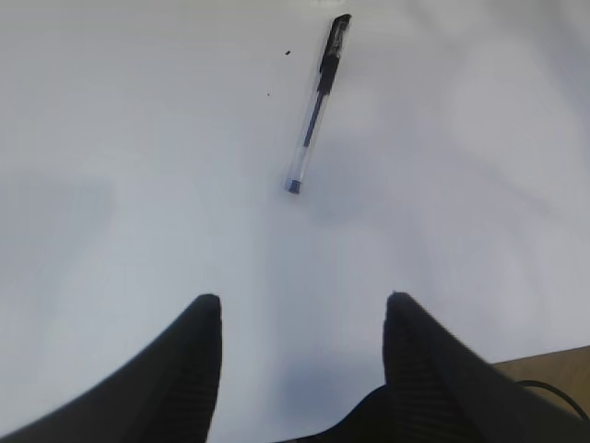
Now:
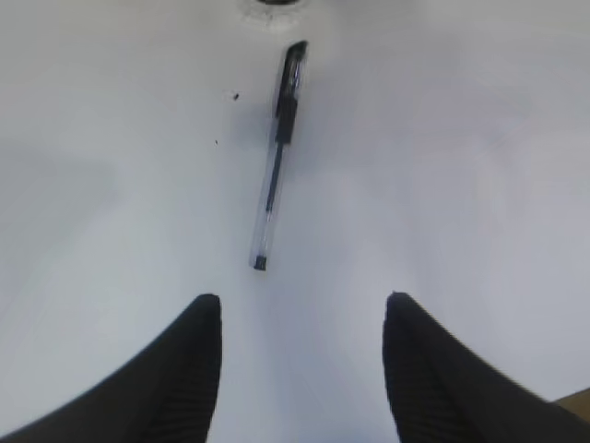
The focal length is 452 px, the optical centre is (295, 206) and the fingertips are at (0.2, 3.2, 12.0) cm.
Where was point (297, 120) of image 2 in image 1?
[338, 75]
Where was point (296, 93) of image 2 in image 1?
[338, 53]
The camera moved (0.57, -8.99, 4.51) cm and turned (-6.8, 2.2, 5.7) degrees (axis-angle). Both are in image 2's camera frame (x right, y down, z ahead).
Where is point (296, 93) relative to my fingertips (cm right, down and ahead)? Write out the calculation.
Same point in image 1: (338, 53)
Lens distortion: small
Corrected for the turn = (338, 53) rotated by (6.8, -2.2, -5.7) degrees = (303, -12)
Disparity in y = -12 - 93 = -105 px
Pixels from centre = -12 - 206 = -218 px
Depth = (focal length * move down - pixels from centre * move ahead) / disparity = (452 * (-8.99) - (-218) * 4.51) / (-105) = (-4063.48 - (-983.18)) / (-105) = -3080.3 / (-105) = 29.3 cm
Right of the camera = (x - centre x) * depth / focal length = (296 - 295) * 29.3 / 452 = 0.1 cm
Down from the camera = (y - centre y) * depth / focal length = (93 - 206) * 29.3 / 452 = -7.3 cm
From the fingertips = (right, down, depth) - fingertips = (0.1, -7.3, 29.3) - (0.2, 3.2, 12.0) = (-0.1, -10.5, 17.3) cm
Is that point where the fingertips would close? no
